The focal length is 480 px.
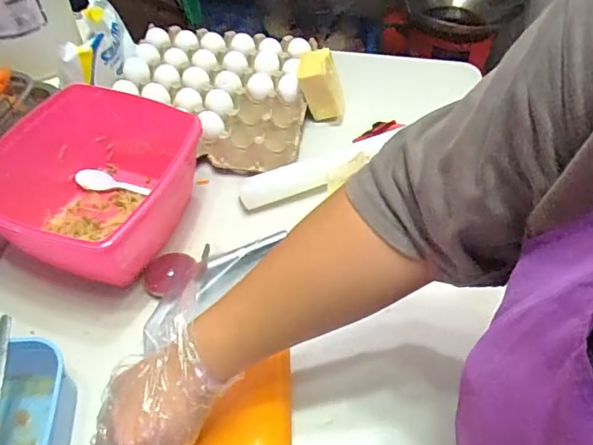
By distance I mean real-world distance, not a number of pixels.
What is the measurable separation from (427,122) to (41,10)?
55.5cm

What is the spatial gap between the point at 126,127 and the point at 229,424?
0.40 metres

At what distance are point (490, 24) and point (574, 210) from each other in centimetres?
107.5

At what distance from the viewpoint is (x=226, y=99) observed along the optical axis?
698mm

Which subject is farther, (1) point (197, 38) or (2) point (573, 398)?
(1) point (197, 38)

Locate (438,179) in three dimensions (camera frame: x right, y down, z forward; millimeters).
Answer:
(87, -26, 295)

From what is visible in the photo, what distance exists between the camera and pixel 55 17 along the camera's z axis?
0.65 metres

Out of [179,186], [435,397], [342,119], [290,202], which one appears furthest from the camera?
[342,119]

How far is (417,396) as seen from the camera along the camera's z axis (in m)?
0.48

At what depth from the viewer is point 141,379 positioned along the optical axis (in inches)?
15.13

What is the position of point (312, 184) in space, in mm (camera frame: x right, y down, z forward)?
(21, -49, 622)

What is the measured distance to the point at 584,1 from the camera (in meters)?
0.22

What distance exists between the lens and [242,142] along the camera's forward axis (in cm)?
67.3

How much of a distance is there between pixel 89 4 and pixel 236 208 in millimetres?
407

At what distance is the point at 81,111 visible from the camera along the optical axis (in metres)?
0.60

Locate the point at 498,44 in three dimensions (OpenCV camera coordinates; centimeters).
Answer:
(49.3, -43.3, 117.6)

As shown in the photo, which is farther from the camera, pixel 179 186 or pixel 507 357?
pixel 179 186

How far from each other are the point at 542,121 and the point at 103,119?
53.3 centimetres

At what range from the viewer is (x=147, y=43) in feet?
2.50

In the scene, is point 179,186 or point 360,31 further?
point 360,31

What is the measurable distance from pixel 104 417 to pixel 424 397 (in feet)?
0.97

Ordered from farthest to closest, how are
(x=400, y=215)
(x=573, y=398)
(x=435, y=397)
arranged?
(x=435, y=397) > (x=400, y=215) > (x=573, y=398)

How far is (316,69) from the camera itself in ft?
2.23
